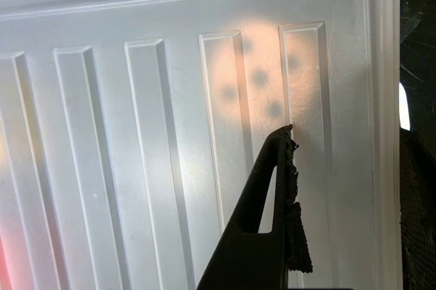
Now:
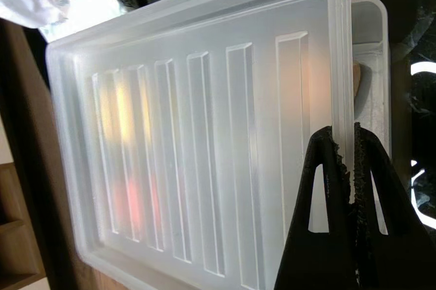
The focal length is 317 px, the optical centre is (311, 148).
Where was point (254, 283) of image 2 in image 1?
out of view
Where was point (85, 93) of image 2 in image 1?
out of view
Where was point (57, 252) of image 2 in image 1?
out of view
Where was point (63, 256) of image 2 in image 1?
out of view
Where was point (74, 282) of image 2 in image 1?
out of view
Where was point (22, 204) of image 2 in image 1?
out of view
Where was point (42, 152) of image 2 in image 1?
out of view
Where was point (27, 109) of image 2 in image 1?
out of view
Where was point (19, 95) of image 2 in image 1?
out of view
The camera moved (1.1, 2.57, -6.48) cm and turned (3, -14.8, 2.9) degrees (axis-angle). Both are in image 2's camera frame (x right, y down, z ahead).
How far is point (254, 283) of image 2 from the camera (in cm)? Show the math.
In image 1: out of view, so can't triangulate
Depth by eye ≈ 19.5 cm
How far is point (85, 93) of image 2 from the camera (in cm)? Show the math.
In image 1: out of view, so can't triangulate
Depth by eye ≈ 25.5 cm
